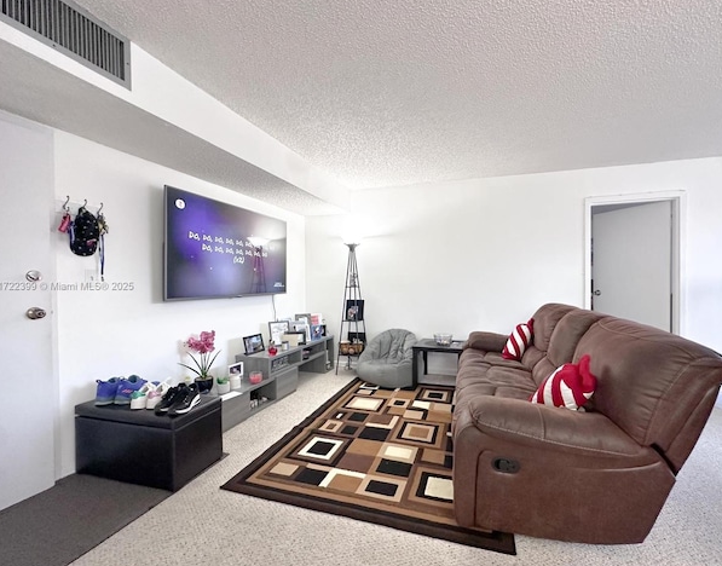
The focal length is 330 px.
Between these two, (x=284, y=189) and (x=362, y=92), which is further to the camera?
(x=284, y=189)

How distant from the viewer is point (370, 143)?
286 centimetres

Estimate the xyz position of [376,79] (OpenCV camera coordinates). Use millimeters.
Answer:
(95, -1191, 1936)

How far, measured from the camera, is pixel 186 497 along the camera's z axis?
178 centimetres

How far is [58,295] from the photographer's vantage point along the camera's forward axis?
196 cm

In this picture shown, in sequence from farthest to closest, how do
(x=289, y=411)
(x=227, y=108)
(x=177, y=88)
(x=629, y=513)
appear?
(x=289, y=411)
(x=227, y=108)
(x=177, y=88)
(x=629, y=513)

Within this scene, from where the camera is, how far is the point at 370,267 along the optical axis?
430 centimetres

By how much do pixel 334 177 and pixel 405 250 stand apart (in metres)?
1.24

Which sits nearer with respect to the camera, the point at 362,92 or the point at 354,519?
the point at 354,519

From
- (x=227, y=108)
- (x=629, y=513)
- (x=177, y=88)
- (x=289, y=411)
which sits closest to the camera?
(x=629, y=513)

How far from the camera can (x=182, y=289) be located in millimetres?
2577

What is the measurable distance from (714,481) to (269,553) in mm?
2464

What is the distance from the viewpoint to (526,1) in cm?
137

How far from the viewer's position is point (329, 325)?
4531mm

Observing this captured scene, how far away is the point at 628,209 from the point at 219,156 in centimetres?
439

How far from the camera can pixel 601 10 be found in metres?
1.42

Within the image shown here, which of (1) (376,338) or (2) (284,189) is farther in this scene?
(1) (376,338)

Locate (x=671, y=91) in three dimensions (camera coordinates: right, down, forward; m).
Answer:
(1.96, -1.21, 2.03)

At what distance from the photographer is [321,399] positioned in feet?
10.5

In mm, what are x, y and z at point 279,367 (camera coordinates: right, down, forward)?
(-817, 856, 3343)

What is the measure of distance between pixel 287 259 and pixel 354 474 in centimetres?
279

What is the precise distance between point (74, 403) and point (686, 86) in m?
4.21

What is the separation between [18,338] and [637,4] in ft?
11.0
